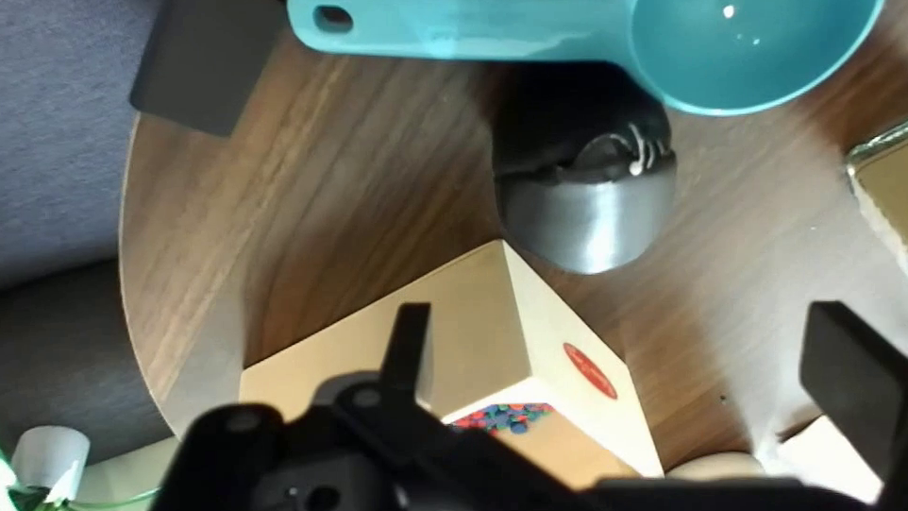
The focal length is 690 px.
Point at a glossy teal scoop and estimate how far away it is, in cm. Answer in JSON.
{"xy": [733, 16], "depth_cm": 18.2}
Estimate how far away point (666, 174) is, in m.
0.189
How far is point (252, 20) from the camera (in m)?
0.182
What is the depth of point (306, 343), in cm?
28.8
